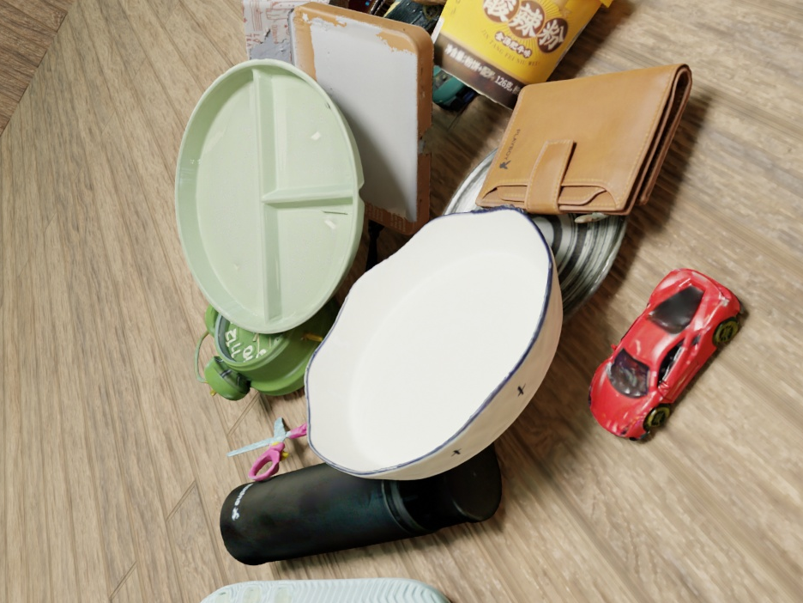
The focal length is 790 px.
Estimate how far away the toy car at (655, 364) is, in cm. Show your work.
Edge pixels: (718, 283), (602, 428)
True size ≈ 10.8 cm
Apparent size = √((718 − 602)² + (428 − 283)²) = 186 px
Depth = focal length × true size / apparent size = 790 × 10.8 / 186 = 45.9 cm
